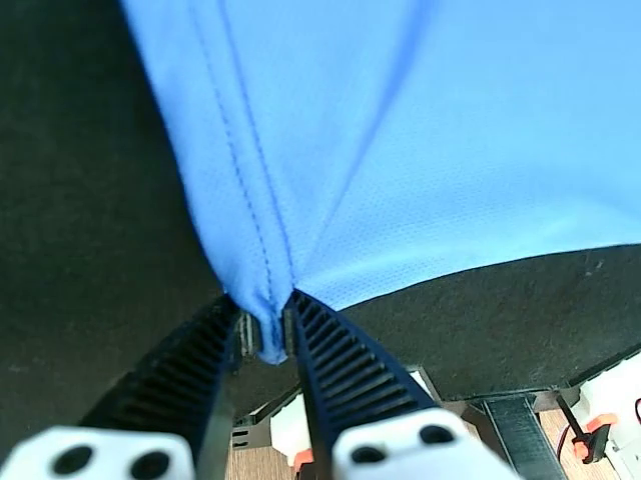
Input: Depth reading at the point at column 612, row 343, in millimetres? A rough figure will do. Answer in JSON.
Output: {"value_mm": 231}
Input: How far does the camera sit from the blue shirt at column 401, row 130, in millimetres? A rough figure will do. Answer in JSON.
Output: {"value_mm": 128}
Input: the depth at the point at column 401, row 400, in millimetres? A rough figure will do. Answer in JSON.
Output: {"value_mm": 87}
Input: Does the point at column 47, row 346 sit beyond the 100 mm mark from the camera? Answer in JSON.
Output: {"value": true}
